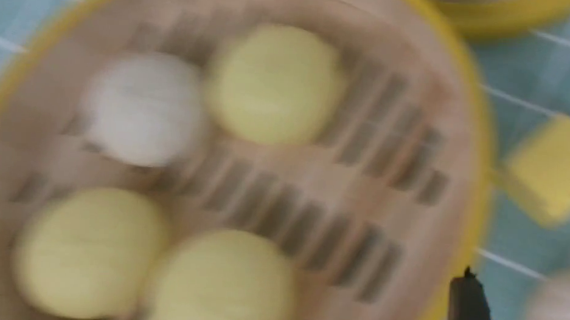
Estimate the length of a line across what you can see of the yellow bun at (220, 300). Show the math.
Actual span ≈ 5.6 cm
Edge pixels: (151, 300), (295, 300)
Span in pixels = 295 − 151 = 144 px
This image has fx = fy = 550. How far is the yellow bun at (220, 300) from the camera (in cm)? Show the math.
Distance = focal length × actual span / span in pixels = 550 × 5.6 / 144 = 21.4 cm
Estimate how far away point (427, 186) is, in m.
0.252
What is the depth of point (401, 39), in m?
0.267
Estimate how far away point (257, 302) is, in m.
0.213
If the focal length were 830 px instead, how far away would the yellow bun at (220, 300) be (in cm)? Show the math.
Distance = focal length × actual span / span in pixels = 830 × 5.6 / 144 = 32.3 cm
